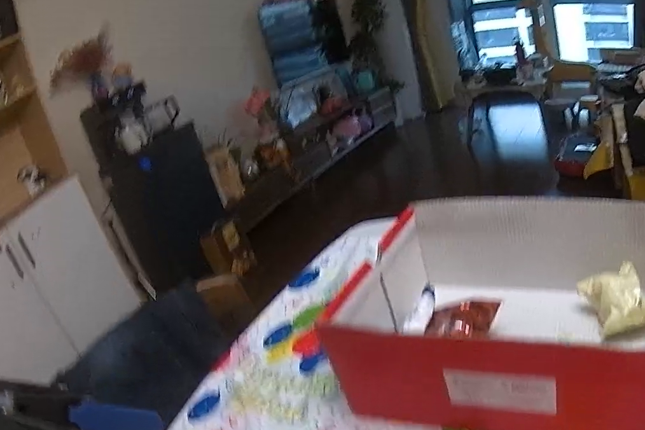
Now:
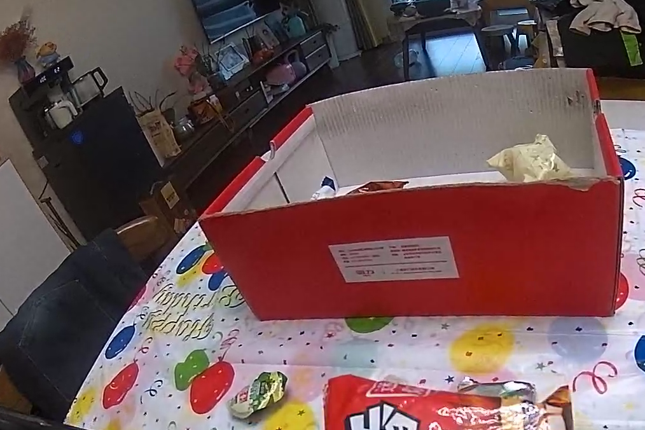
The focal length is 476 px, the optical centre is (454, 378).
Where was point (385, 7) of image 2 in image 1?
[452, 70]
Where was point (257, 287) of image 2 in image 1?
[360, 391]
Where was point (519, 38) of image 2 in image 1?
[580, 113]
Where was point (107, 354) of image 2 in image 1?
[190, 417]
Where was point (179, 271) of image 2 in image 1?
[265, 345]
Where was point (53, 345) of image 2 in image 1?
[124, 389]
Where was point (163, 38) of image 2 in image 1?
[236, 76]
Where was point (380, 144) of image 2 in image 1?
[475, 253]
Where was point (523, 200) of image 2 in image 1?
[627, 361]
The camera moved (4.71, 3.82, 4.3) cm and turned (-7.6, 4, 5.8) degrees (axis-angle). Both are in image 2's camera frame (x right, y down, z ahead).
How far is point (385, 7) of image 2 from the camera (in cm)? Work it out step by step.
Same point in image 1: (452, 70)
Lens distortion: too large to triangulate
Depth by eye ~ 365.2 cm
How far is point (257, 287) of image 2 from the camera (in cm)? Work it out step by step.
Same point in image 1: (360, 391)
Lens distortion: too large to triangulate
Depth by eye ~ 33.9 cm
